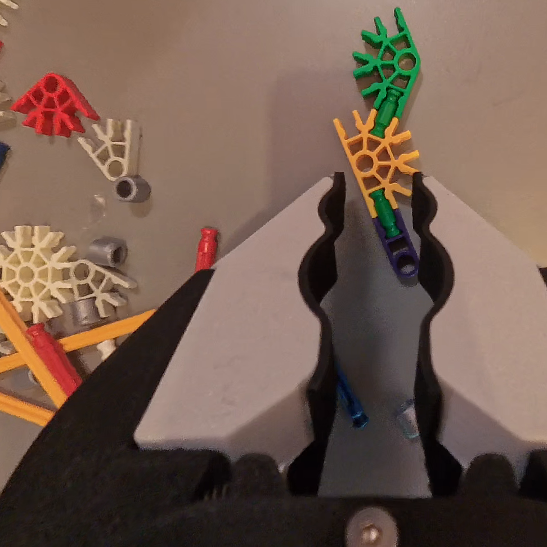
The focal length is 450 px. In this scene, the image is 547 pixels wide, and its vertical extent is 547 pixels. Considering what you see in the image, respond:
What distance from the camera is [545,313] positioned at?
7.5 centimetres

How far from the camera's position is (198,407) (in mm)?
74

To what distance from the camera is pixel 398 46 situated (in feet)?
0.488

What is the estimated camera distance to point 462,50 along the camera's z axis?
0.463 feet

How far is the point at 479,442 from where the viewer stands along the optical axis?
66 millimetres

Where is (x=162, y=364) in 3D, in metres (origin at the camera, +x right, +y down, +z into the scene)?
(-0.016, 0.014, 0.081)

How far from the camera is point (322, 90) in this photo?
0.160m

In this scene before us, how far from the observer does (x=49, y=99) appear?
19.3cm

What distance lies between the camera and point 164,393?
77mm

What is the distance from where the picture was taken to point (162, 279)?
0.623 ft

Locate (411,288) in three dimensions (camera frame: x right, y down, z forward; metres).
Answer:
(0.051, 0.005, 0.157)
